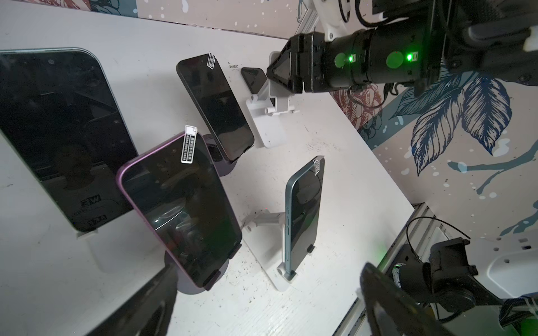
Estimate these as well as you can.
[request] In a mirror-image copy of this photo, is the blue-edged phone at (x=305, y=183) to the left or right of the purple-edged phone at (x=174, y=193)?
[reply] left
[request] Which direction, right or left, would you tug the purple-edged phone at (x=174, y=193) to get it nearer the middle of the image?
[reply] right
